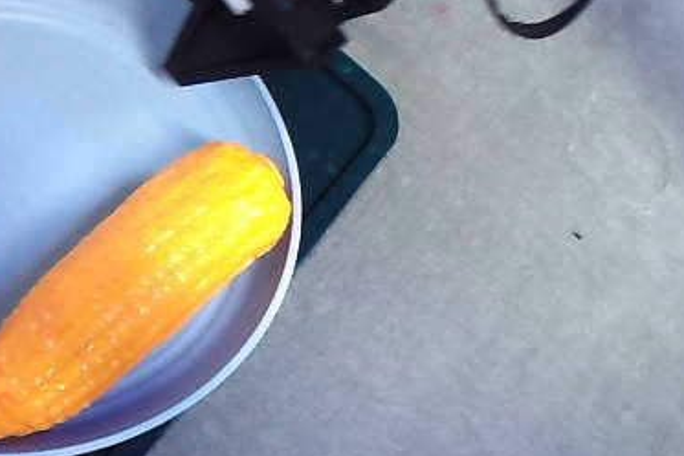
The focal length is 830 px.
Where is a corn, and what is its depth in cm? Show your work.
Pixel: (209, 213)
Endpoints: (75, 245), (160, 342)
Apparent size = sqrt((160 - 75)^2 + (342 - 245)^2) = 129 px
True size ≈ 4.5 cm
Distance = focal length * true size / apparent size = 830 * 4.5 / 129 = 29.0 cm
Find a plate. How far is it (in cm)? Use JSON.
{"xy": [6, 101], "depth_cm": 33.6}
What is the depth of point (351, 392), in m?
0.359
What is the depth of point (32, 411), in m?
0.279
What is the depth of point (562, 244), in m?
0.424
